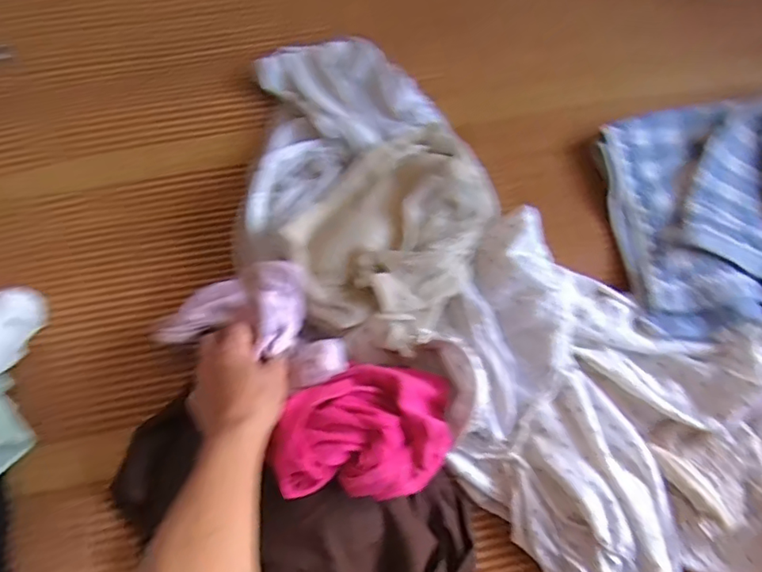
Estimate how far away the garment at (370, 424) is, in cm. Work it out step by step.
Edges: (270, 436), (452, 436)
Physical span: about 15.1 cm
Span in the image = 452 - 270 = 182 px
Focal length: about 560 px
Distance = focal length * physical span / span in the image = 560 * 15.1 / 182 = 46.5 cm
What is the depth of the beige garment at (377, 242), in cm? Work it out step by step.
Edges: (307, 321), (480, 163)
Physical span: about 22.1 cm
Span in the image = sqrt((480 - 307)^2 + (321 - 163)^2) = 234 px
Distance = focal length * physical span / span in the image = 560 * 22.1 / 234 = 52.9 cm
